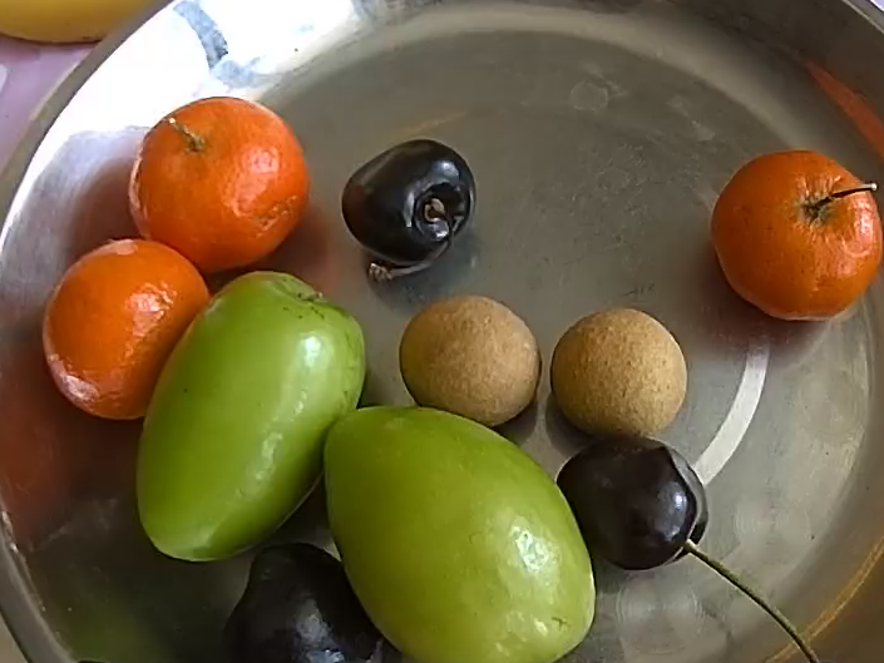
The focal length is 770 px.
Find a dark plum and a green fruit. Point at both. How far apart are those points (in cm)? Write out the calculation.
Dark plum: pixel (305, 642), depth ≈ 12.5 cm
Green fruit: pixel (256, 381), depth ≈ 12.9 cm
Gap in the image plane ≈ 4.5 cm
Depth gap = 12.9 − 12.5 = 0.4 cm
Total distance = √(gap in the image plane² + depth gap²) = √(4.5² + 0.4²) = 4.5 cm
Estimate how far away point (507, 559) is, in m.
0.12
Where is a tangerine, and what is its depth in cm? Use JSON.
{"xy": [221, 172], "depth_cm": 14.7}
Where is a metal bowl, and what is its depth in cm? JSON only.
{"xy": [605, 53], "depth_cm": 18.6}
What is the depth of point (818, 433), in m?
0.15
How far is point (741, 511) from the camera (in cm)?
14.7
